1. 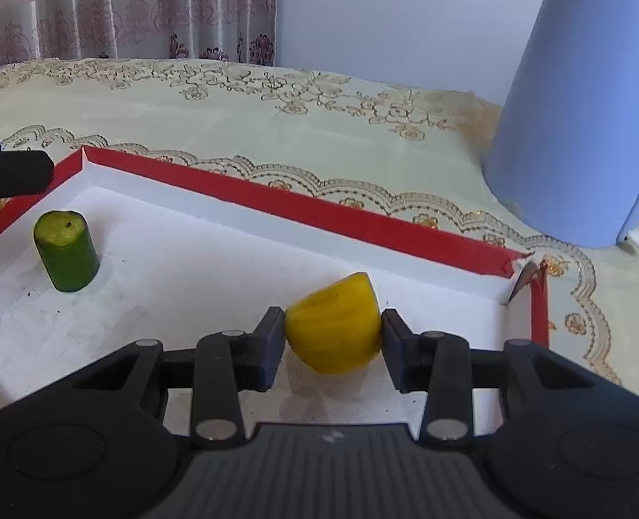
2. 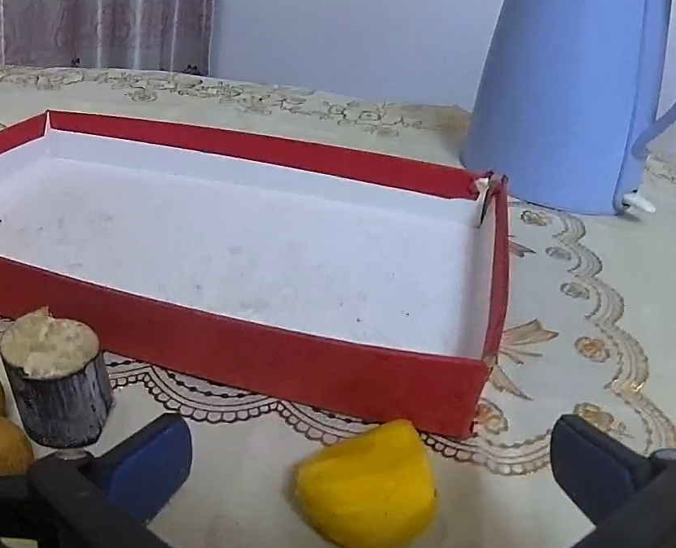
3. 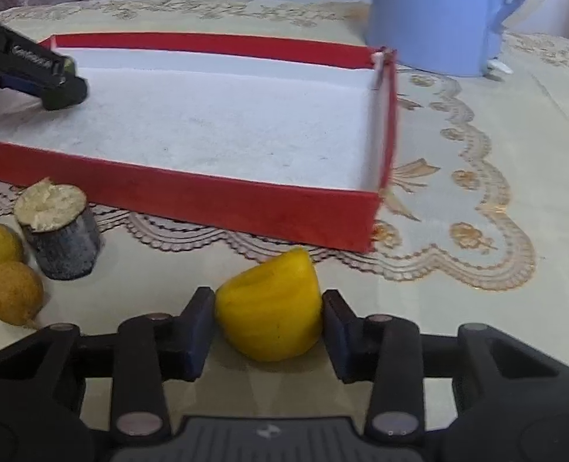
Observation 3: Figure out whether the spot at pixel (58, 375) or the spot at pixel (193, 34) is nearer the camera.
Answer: The spot at pixel (58, 375).
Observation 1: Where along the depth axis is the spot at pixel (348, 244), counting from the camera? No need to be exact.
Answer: About 22 cm.
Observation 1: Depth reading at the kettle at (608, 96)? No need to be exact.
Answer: About 19 cm.
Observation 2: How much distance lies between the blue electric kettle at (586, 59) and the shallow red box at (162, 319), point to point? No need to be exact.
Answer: About 34 cm.
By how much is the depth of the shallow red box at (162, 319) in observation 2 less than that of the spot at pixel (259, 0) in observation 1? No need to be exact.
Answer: 84 cm.
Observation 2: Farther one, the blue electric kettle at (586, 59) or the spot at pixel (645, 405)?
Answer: The blue electric kettle at (586, 59).
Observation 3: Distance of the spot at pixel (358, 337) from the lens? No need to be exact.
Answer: About 10 cm.
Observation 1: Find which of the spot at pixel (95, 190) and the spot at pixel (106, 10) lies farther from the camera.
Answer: The spot at pixel (106, 10).
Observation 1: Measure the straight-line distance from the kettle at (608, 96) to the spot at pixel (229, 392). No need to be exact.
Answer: About 27 cm.
